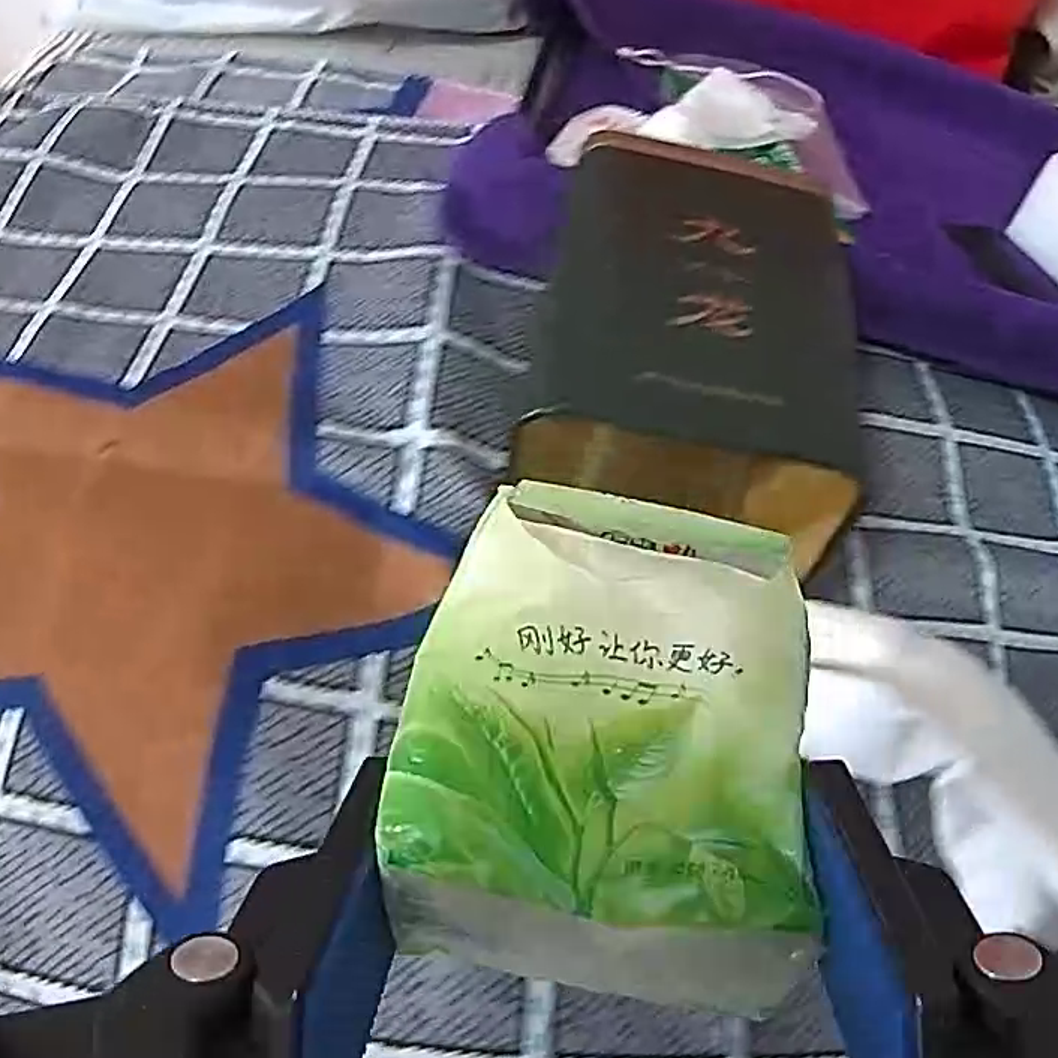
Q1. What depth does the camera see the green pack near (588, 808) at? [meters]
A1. That's 0.102m.

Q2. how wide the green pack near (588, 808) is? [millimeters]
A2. Roughly 49mm.

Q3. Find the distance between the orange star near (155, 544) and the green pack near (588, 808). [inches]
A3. 6.3in

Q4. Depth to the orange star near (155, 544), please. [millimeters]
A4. It's about 213mm away.

